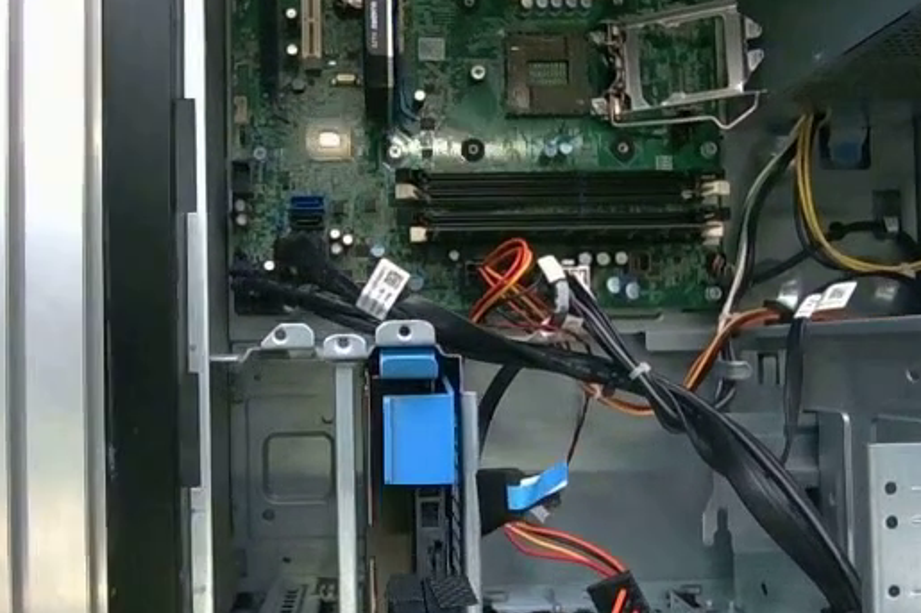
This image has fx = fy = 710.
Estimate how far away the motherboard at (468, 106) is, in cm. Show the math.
Physical size ≈ 23.3 cm
Opposite edges: (233, 106), (716, 106)
Size in the image = 716 - 233 = 483 px
Distance from the camera = focal length · physical size / size in the image = 710 · 23.3 / 483 = 34.3 cm
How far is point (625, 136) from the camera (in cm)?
35.2
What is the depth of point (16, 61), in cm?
36.7
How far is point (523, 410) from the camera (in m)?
0.366
